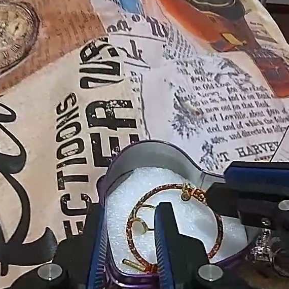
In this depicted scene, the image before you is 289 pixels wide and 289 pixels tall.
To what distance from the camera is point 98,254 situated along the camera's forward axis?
0.300ft

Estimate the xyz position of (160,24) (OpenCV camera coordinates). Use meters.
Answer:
(0.023, -0.169, 0.415)

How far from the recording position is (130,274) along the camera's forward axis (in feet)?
0.465

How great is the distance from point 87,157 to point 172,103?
3.89 inches

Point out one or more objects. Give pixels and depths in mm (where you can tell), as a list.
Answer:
- purple heart-shaped tin (132,163): 204 mm
- gold ring (139,225)

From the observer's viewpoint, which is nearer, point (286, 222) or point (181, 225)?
point (286, 222)

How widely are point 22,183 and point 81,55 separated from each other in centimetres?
18.4

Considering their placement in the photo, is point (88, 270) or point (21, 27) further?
point (21, 27)

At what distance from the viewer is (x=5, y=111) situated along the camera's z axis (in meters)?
0.272

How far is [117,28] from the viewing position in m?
0.390

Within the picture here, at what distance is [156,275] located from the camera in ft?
0.470

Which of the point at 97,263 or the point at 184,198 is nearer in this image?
the point at 97,263

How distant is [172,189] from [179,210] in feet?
0.052

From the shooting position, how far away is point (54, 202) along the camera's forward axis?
0.201 meters

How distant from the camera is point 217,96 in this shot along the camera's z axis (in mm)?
289

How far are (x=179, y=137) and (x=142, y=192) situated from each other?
0.255ft

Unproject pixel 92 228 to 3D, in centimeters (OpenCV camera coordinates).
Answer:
(-1.7, 2.9, 10.3)

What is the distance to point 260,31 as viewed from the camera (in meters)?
0.559
